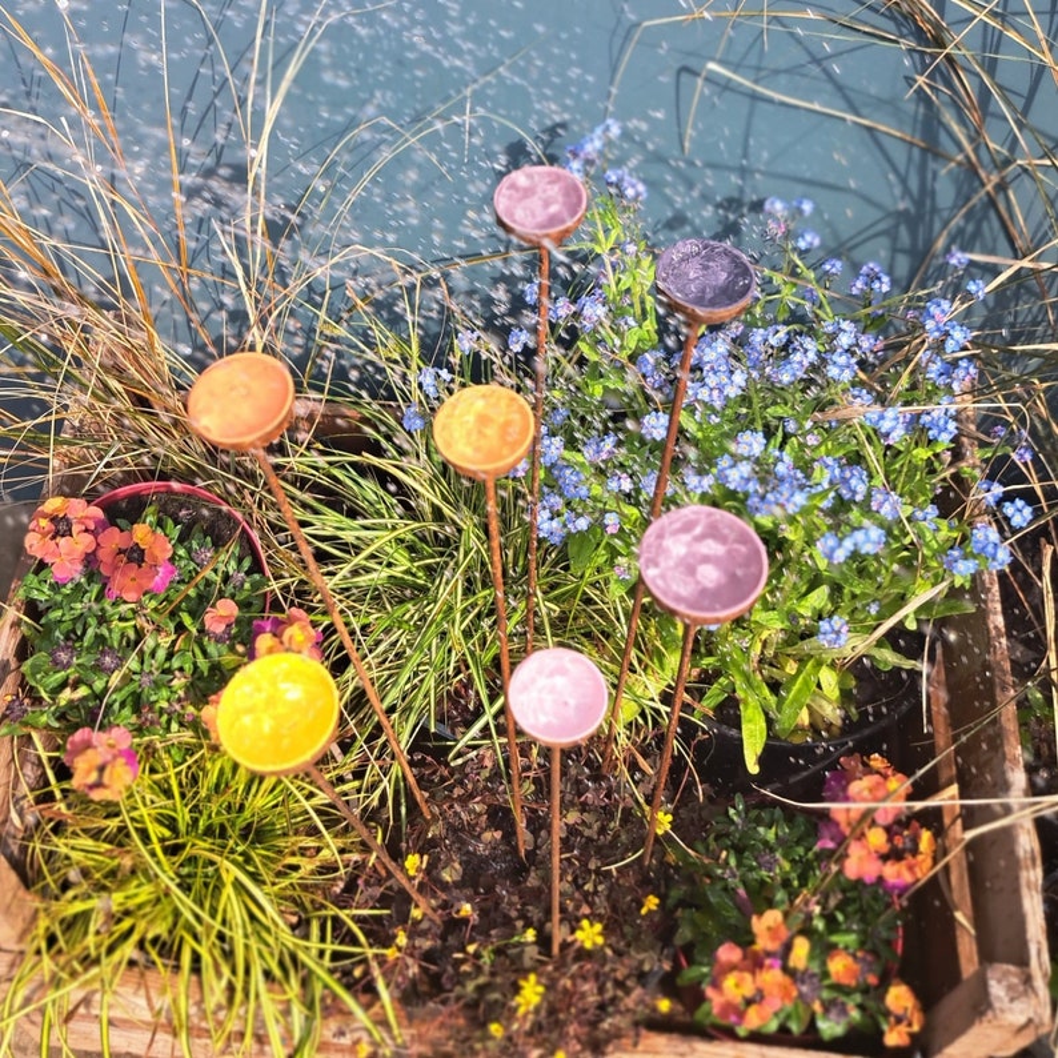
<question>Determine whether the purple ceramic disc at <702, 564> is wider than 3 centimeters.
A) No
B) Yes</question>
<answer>B</answer>
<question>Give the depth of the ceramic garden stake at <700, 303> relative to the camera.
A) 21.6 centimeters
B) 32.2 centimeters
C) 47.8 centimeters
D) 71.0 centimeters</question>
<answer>D</answer>
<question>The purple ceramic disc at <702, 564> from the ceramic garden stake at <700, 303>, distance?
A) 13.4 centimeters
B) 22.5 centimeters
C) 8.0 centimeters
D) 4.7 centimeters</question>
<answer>A</answer>
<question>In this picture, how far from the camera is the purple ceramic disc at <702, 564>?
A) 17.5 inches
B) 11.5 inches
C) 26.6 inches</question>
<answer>C</answer>
